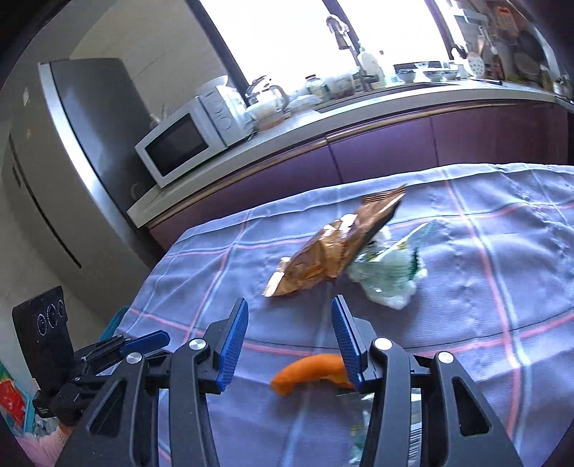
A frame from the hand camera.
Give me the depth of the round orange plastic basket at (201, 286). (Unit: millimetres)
not in view
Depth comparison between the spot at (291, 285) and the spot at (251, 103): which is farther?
the spot at (251, 103)
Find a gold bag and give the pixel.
(333, 251)
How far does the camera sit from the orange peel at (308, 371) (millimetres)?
about 141 millimeters
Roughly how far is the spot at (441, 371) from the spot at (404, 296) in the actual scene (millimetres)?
about 96 millimeters
